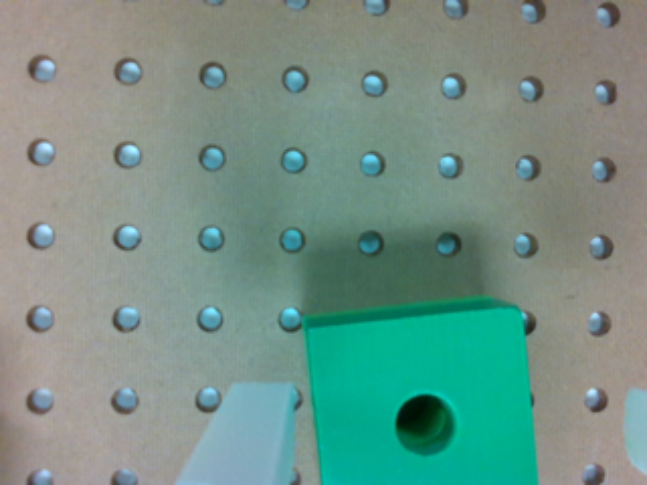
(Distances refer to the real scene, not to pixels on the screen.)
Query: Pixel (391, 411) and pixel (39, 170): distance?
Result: 4.9 in.
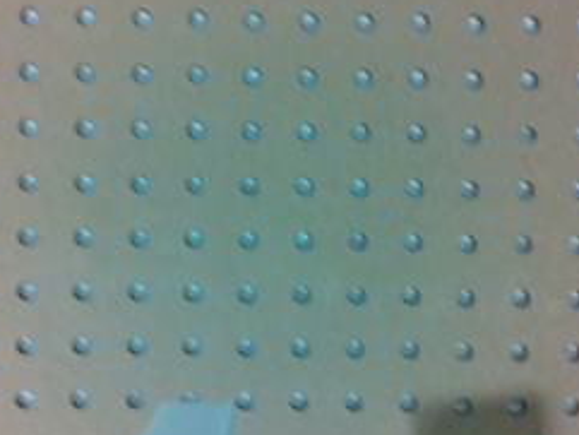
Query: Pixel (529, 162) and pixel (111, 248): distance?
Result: 7.7 in.
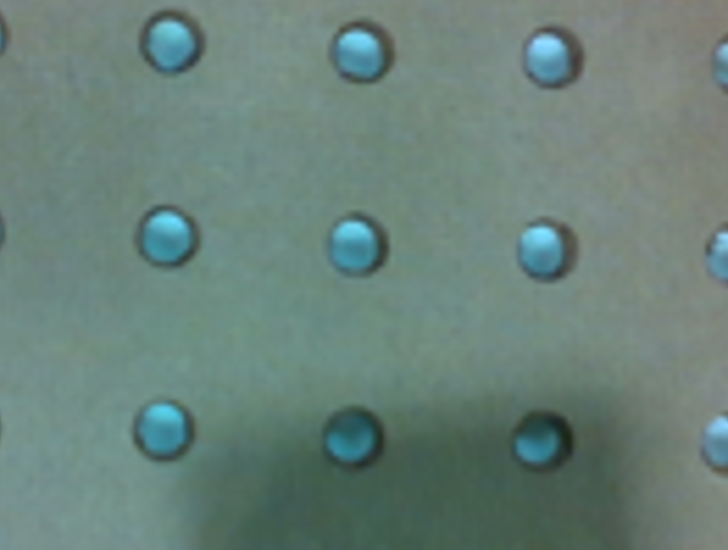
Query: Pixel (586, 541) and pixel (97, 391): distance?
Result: 2.7 in.
